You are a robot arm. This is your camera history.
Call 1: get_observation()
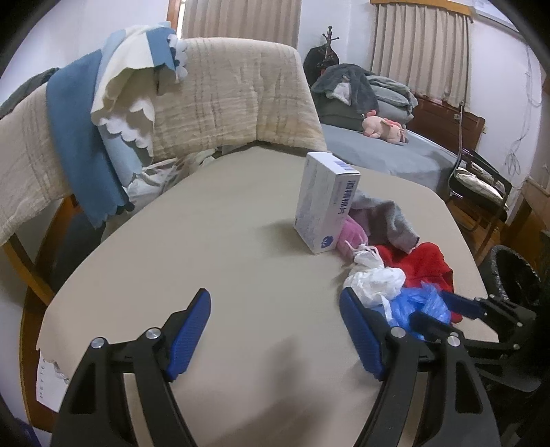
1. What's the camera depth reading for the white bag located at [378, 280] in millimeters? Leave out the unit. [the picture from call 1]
167
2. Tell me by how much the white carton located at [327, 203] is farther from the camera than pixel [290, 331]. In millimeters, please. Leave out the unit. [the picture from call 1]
32
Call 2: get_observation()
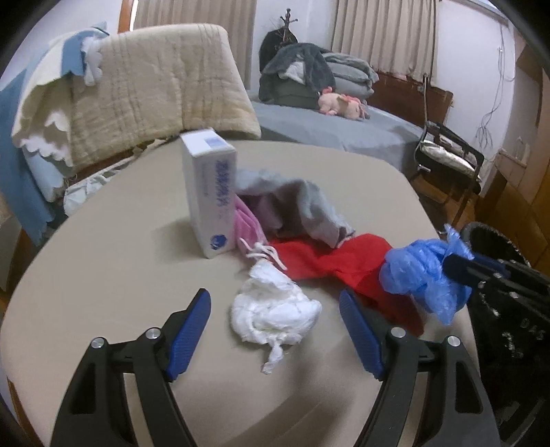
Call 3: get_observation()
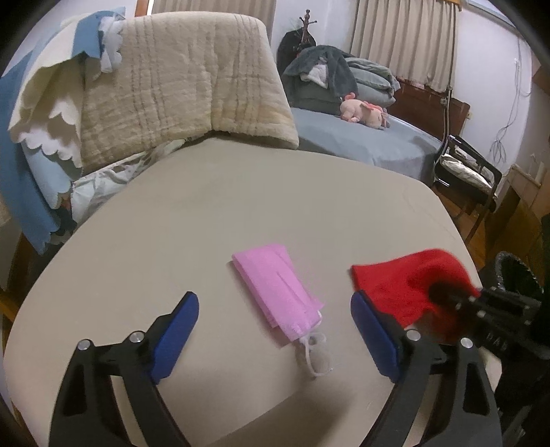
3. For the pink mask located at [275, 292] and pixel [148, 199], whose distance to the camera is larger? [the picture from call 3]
pixel [148, 199]
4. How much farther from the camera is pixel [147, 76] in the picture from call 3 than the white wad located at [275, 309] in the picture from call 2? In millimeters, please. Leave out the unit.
101
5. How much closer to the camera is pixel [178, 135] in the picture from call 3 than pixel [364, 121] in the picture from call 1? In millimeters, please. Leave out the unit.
791
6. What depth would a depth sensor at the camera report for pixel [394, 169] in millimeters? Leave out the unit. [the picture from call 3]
737
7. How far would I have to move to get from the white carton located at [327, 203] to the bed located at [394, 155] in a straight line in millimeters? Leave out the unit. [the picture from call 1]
898
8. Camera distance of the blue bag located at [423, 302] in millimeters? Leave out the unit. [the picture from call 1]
150
